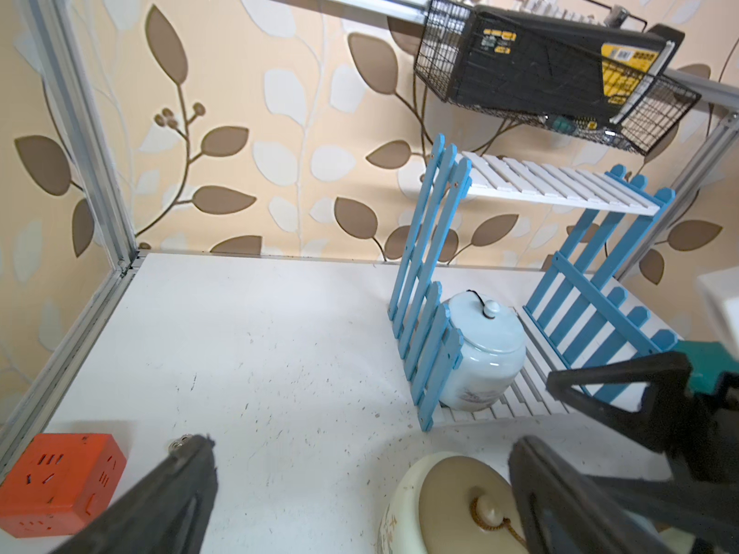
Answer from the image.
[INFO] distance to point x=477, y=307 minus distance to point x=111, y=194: -10.7 cm
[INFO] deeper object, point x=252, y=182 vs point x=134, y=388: point x=252, y=182
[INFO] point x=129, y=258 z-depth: 56.5 cm
